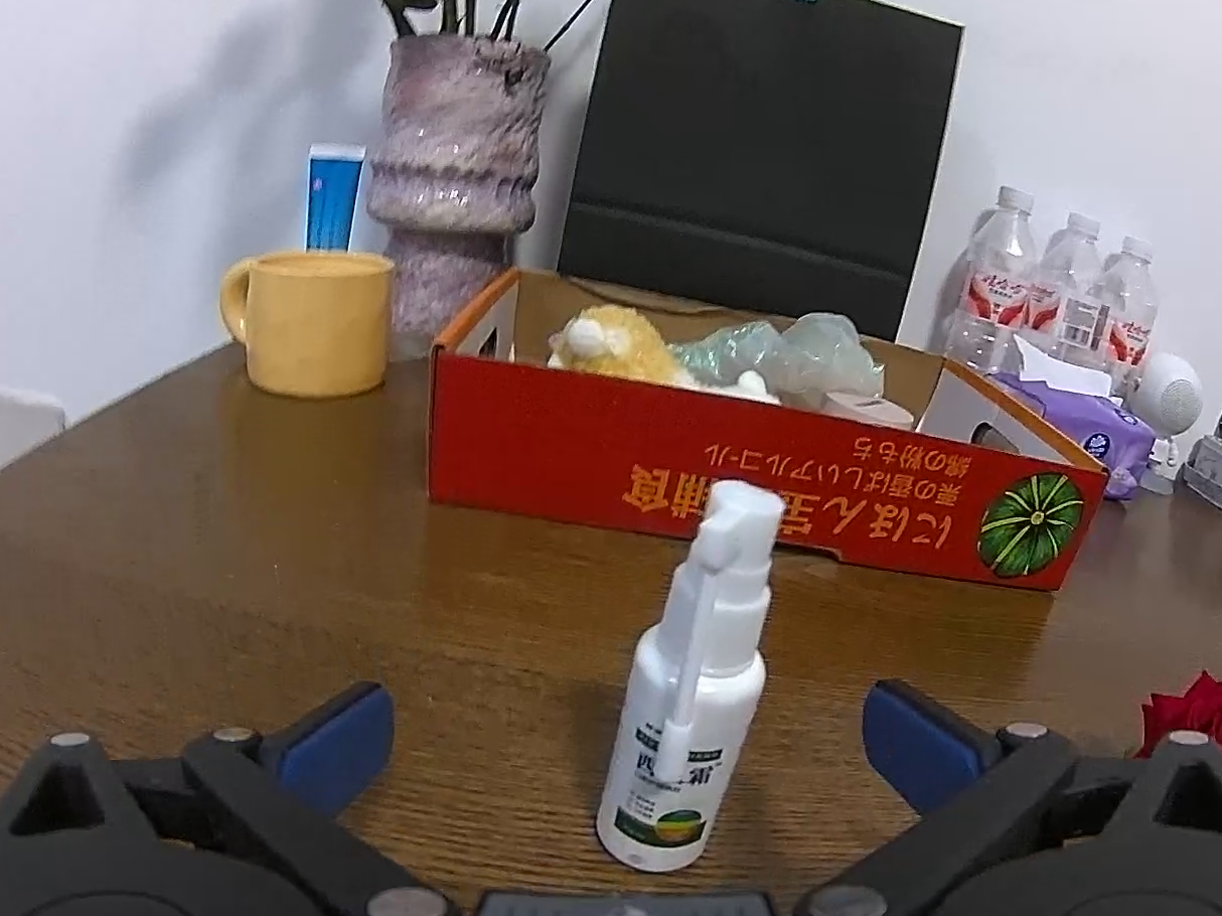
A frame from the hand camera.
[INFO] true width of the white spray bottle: 2.7 centimetres
